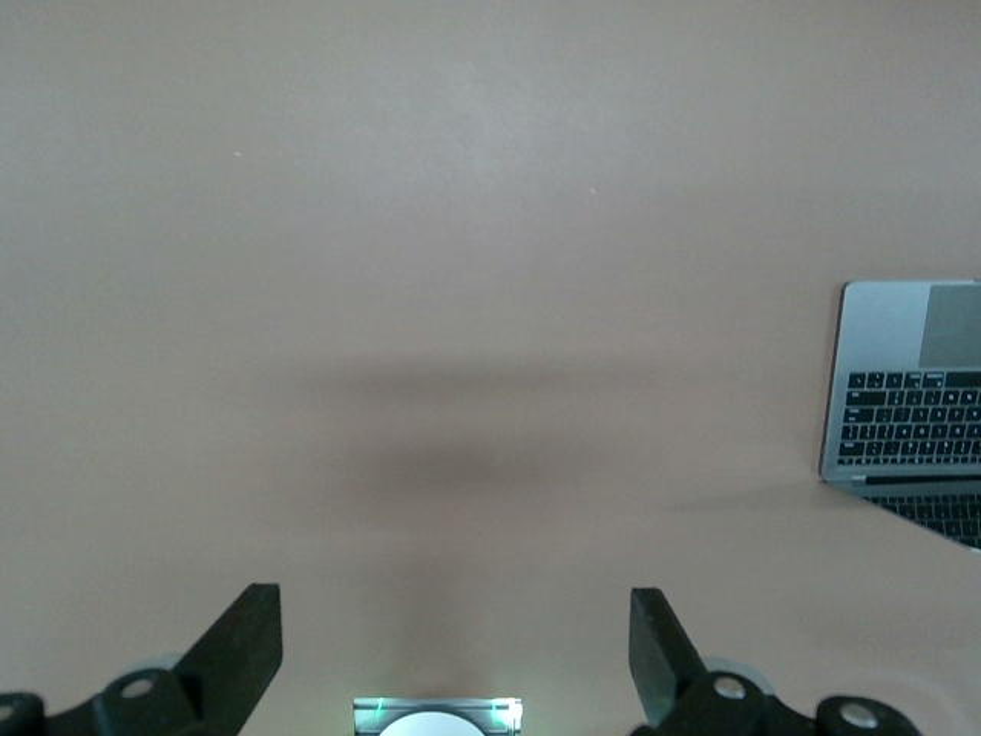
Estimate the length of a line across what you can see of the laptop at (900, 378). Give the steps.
Real size ≈ 24.4 cm
Endpoints: (900, 282), (900, 515)
Size in the image = 515 − 282 = 233 px
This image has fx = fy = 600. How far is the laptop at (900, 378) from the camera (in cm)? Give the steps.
Depth = focal length × real size ÷ size in the image = 600 × 24.4 ÷ 233 = 62.8 cm
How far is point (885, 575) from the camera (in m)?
0.654
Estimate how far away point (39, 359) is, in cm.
58.4
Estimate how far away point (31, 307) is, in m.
0.572
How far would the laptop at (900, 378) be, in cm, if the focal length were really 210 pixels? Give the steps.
Depth = focal length × real size ÷ size in the image = 210 × 24.4 ÷ 233 = 22.0 cm
